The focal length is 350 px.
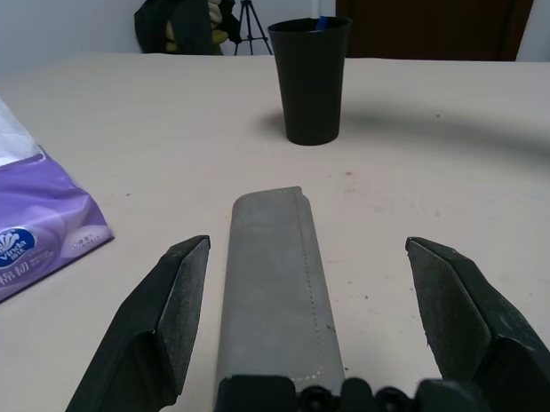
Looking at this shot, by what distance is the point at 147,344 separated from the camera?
76mm

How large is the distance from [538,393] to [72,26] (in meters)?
1.714

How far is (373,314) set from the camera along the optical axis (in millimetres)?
196

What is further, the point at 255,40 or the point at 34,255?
the point at 255,40

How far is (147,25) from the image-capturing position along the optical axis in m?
1.530

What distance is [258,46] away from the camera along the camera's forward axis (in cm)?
218.5

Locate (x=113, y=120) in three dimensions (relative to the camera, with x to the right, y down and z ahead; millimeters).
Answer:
(-237, -125, 507)

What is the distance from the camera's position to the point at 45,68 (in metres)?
0.903

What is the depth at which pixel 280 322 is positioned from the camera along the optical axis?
166 millimetres

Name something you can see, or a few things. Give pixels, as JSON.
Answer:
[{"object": "grey glasses case", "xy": [274, 279]}]

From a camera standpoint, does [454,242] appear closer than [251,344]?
No

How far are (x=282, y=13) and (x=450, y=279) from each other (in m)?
2.268

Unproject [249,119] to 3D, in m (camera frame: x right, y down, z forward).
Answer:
(-0.034, -0.113, 0.459)

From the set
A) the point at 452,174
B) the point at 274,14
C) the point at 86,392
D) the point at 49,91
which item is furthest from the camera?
the point at 274,14

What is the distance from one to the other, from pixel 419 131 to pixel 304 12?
1915 mm

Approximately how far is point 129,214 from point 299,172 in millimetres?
160

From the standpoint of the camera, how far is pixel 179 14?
1467 mm

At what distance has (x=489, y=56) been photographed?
1.680 metres
